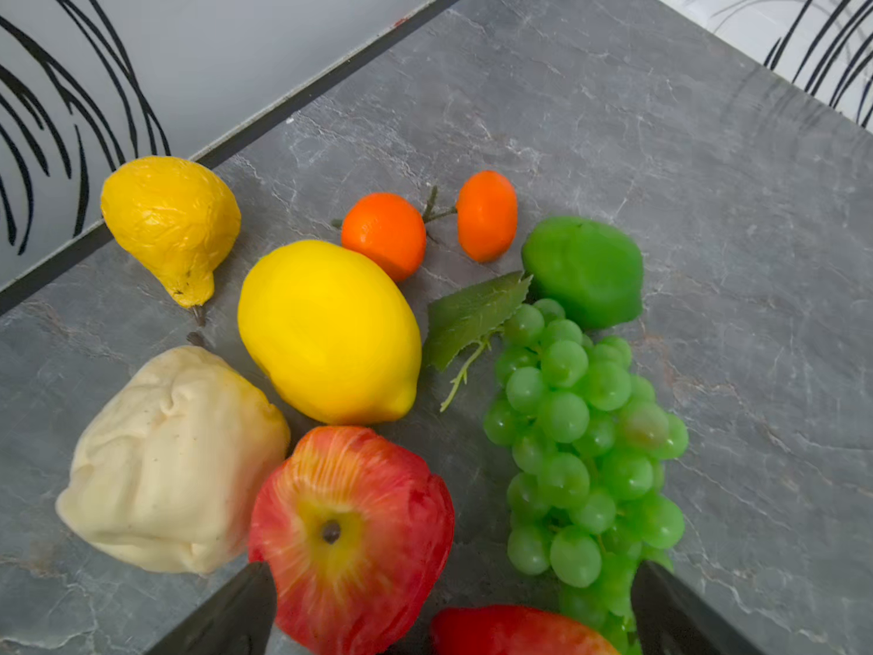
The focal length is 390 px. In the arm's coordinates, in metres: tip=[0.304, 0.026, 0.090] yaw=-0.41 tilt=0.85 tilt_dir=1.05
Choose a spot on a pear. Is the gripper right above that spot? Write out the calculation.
Pear: pixel (172, 224)
Where the gripper would land: (438, 567)
Gap right in the picture ≈ -0.119 m
Gap up in the picture ≈ 0.128 m
Picture right, in the arm's axes = (cos(yaw), sin(yaw)) = (cos(-0.41), sin(-0.41)) = (0.917, -0.399)
Picture up, in the arm's axes = (-sin(yaw), cos(yaw)) = (0.399, 0.917)
Move = gap right × picture right + gap up × picture up = -0.119 × (0.917, -0.399) + 0.128 × (0.399, 0.917) = (-0.058, 0.165) m
Target = tip + move = (0.304, 0.026) + (-0.058, 0.165) = (0.246, 0.191) m
Length of the move = √((-0.058)² + 0.165²) = 0.175 m
Lined up (within 0.02 m)? 0.175 ≥ 0.02, so no
